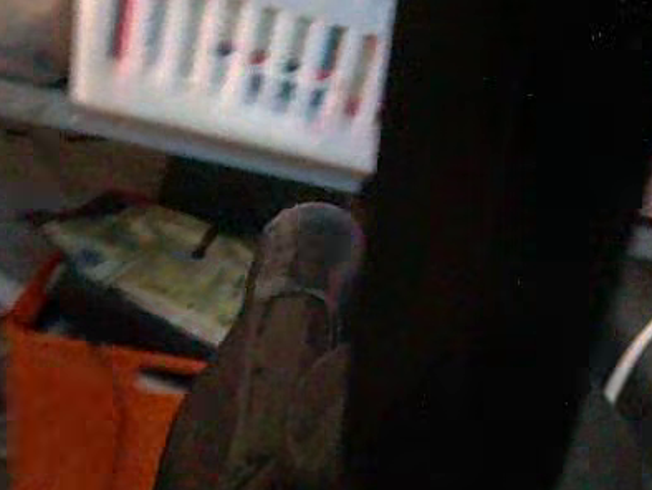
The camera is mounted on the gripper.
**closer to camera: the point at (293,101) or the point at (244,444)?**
point at (244,444)

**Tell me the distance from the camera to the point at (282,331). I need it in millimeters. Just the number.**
72

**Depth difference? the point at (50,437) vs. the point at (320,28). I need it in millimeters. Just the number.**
91

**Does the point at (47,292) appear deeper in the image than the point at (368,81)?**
yes

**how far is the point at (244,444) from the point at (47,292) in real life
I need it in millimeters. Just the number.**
471

